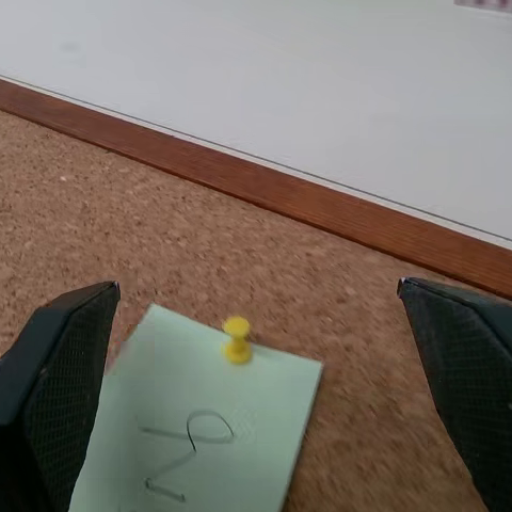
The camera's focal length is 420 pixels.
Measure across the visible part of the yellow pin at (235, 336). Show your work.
Real span ≈ 1.4 cm
Edges: (235, 316), (237, 364)
Span in the image = sqrt((237 - 235)^2 + (364 - 316)^2) = 48 px
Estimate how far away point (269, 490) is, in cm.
9.0
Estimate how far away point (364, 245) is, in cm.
13.3
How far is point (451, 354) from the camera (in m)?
0.080
